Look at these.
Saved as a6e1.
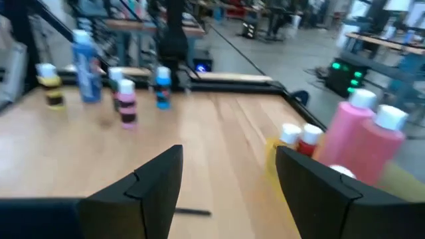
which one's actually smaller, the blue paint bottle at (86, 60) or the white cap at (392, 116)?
the white cap
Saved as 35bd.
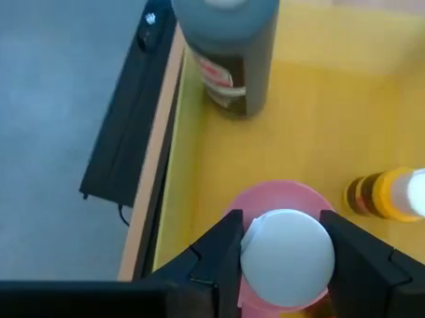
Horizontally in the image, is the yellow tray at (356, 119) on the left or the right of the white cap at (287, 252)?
right
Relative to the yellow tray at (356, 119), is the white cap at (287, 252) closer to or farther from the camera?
closer
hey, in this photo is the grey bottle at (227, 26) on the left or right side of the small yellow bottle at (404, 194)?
left
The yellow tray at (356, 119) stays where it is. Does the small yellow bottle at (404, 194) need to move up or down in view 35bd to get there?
up
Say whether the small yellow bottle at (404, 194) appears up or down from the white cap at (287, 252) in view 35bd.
up
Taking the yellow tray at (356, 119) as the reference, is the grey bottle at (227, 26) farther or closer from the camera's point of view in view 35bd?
closer
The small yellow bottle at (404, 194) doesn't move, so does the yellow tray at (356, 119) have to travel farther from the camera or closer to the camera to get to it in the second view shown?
closer
